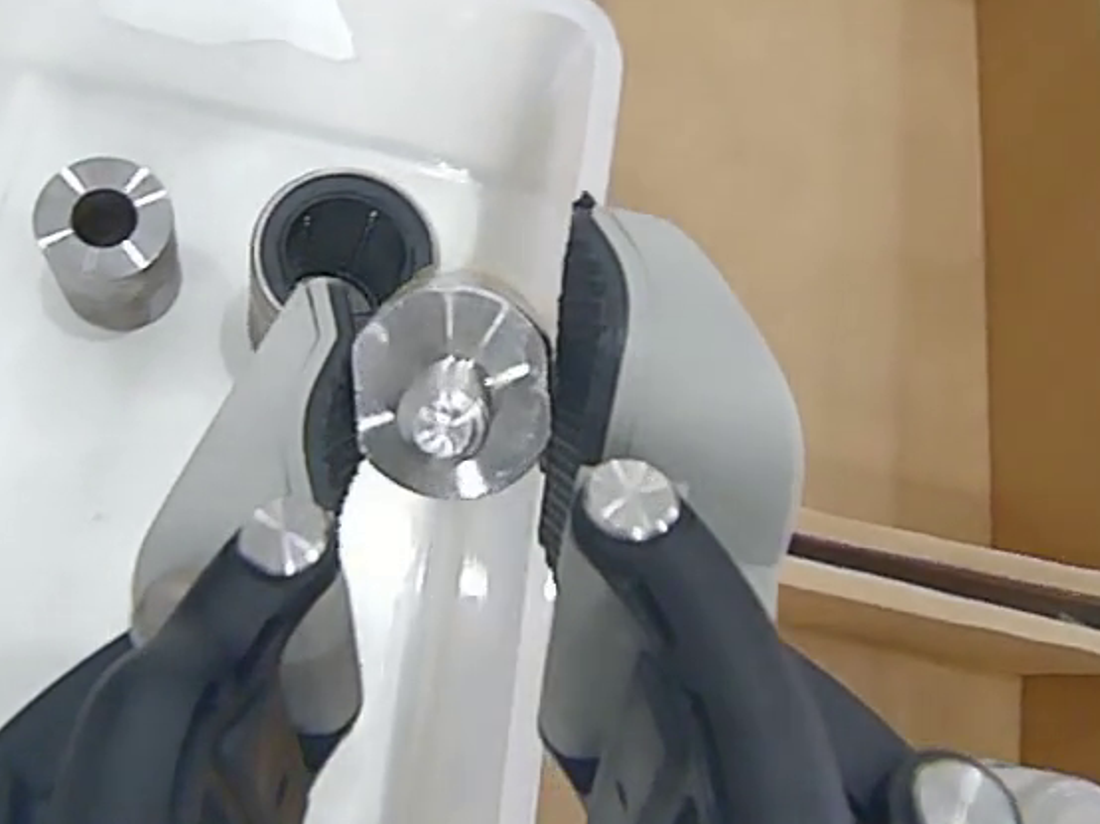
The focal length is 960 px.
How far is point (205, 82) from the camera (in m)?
0.329
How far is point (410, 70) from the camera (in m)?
0.308
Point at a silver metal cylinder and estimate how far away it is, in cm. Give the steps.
Pixel: (104, 235)
Edges: (41, 255), (175, 234)
Apparent size = sqrt((175 - 41)**2 + (255 - 234)**2) = 136 px
Real size ~ 3.6 cm
Depth = focal length * real size / apparent size = 960 * 3.6 / 136 = 25.4 cm
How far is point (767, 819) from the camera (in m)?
0.064
